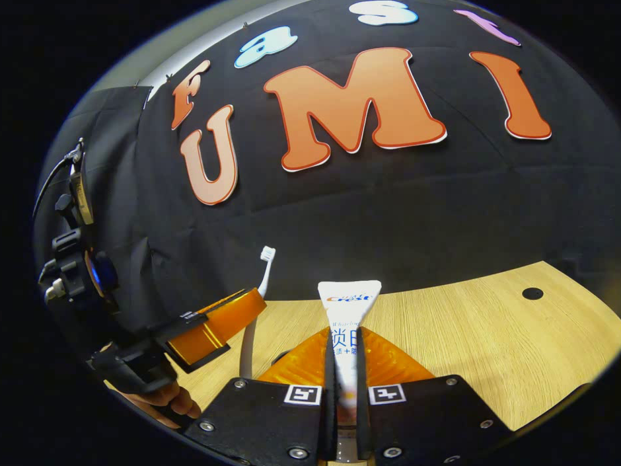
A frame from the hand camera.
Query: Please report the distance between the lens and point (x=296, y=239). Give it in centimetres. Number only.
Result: 53.7
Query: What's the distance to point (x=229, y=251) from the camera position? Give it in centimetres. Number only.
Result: 65.4
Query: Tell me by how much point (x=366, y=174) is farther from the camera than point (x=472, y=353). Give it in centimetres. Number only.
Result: 21.4
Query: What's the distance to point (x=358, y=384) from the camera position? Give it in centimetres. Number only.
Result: 7.1
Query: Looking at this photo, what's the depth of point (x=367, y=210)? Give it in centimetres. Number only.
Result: 43.7
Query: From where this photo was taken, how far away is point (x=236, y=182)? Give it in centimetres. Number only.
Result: 55.3
